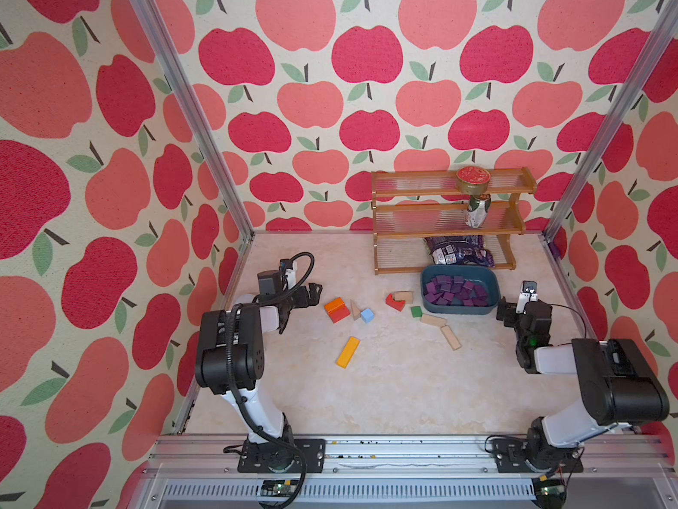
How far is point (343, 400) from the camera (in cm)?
84.4
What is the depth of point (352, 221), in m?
1.245
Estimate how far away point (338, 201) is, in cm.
115.9
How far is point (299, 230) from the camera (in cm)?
128.5
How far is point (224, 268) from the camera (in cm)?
108.1
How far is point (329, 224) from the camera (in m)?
1.254
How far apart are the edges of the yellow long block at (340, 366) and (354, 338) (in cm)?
9.1
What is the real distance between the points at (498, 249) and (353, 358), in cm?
66.8
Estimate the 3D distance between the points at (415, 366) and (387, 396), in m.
0.114
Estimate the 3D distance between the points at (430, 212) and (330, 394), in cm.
72.4
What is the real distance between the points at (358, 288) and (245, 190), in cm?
53.1
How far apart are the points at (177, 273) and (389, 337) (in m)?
0.618
